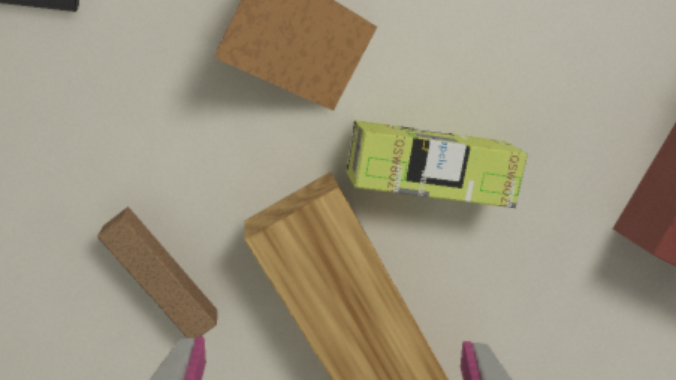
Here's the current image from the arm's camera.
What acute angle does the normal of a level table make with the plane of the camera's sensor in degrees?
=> around 76°
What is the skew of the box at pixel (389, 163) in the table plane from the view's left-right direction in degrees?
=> around 9°
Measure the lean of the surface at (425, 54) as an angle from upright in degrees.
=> around 90°
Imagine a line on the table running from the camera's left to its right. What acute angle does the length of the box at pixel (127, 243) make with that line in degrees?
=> around 54°
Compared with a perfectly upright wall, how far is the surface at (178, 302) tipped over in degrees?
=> around 90°
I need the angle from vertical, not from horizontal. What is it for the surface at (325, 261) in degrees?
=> around 90°
